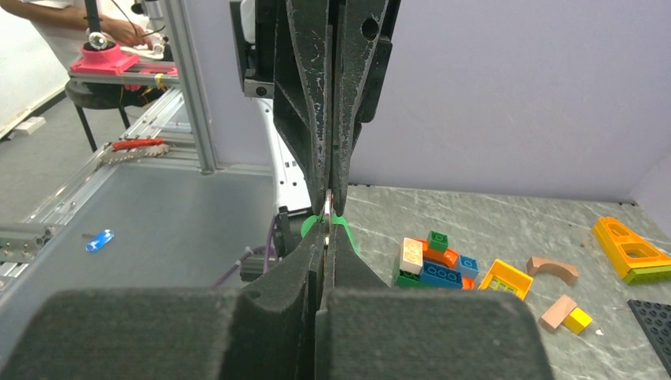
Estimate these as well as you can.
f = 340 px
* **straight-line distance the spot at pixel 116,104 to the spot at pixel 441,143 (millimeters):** 1103
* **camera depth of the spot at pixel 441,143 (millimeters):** 755
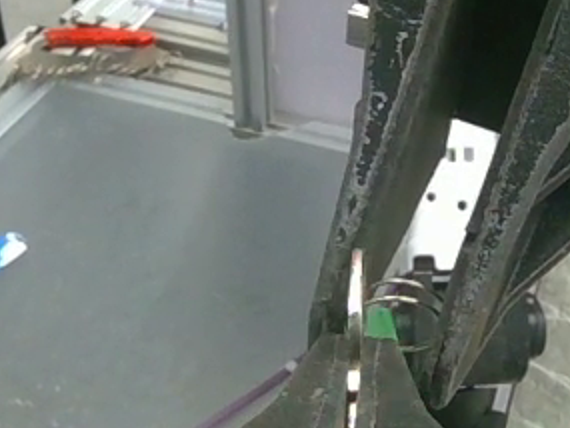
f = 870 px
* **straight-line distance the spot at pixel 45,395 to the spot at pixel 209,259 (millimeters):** 166
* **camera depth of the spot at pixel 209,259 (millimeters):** 709
